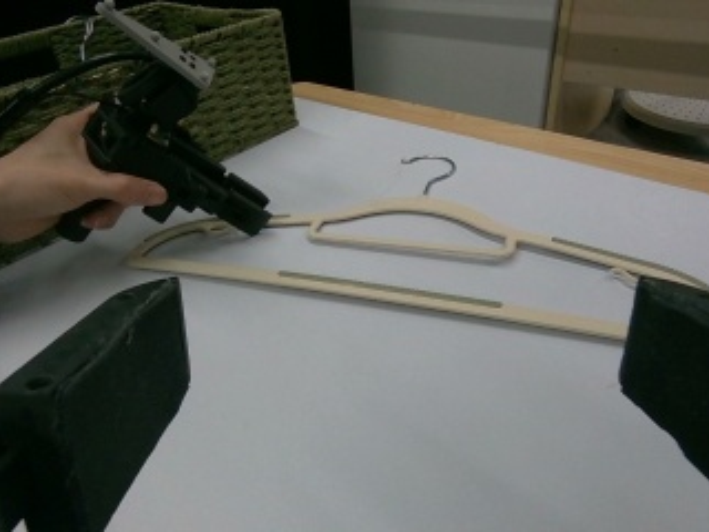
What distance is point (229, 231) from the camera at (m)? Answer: About 0.39 m
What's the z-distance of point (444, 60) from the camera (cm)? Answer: About 158 cm
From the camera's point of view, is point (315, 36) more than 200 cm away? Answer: No
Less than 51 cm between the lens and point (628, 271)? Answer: Yes
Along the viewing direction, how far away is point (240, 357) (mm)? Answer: About 284 mm
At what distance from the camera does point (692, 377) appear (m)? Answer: About 0.08 m
